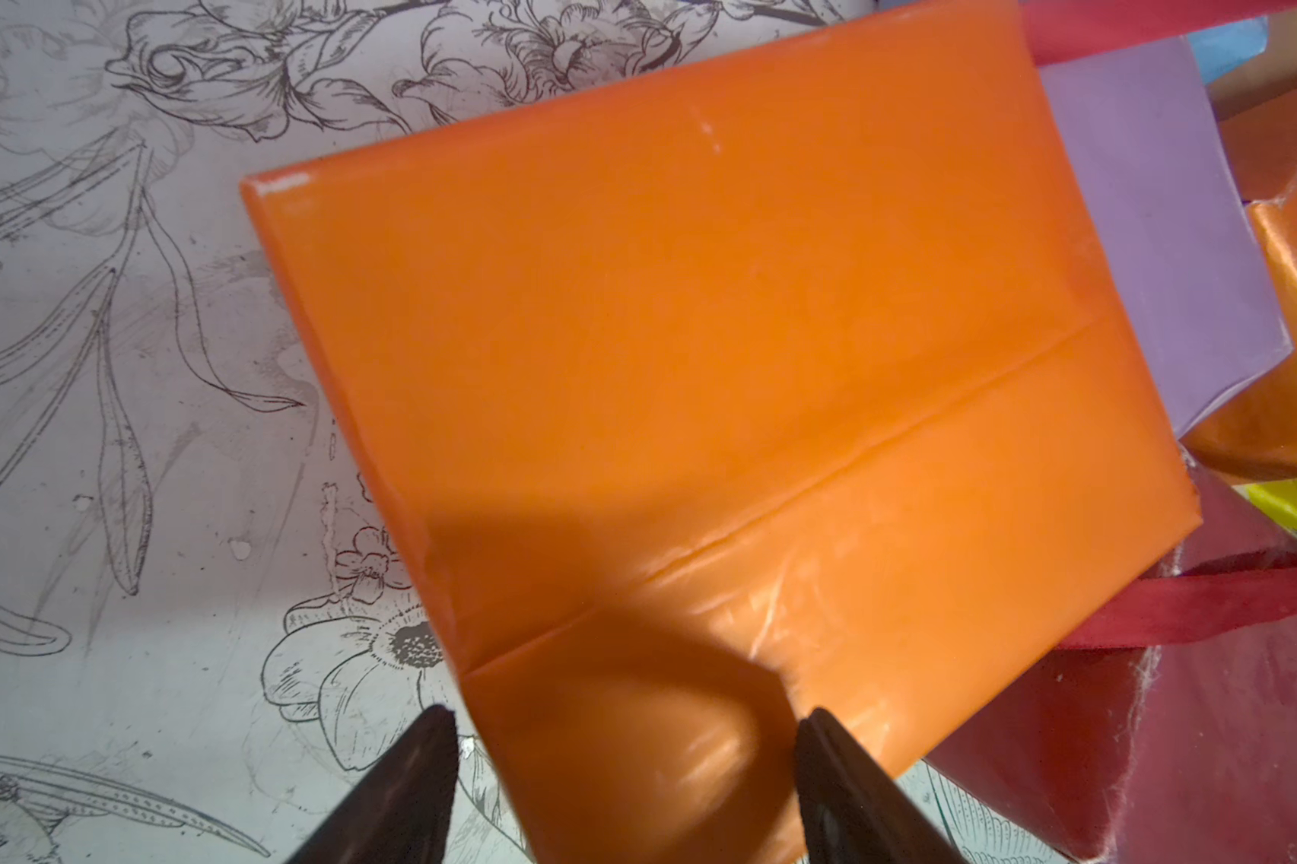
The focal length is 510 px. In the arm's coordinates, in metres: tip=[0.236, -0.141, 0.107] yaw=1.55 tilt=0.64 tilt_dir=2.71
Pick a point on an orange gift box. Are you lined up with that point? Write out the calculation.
Orange gift box: pixel (721, 344)
Where the gripper would land if it went straight down: (628, 737)
Offset right in the image ~ 0.015 m
Offset up in the image ~ 0.068 m
Image right, in the arm's axes = (cos(yaw), sin(yaw)) = (cos(1.55), sin(1.55)) = (0.021, 1.000)
Image up, in the arm's axes = (-sin(yaw), cos(yaw)) = (-1.000, 0.021)
Move = offset right * image right + offset up * image up = 0.015 * (0.021, 1.000) + 0.068 * (-1.000, 0.021) = (-0.068, 0.016) m
Target = tip + move = (0.236, -0.141) + (-0.068, 0.016) = (0.168, -0.125) m
Distance to move = sqrt((-0.068)**2 + 0.016**2) = 0.070 m
Lined up (within 0.02 m)? 0.070 >= 0.02, so no
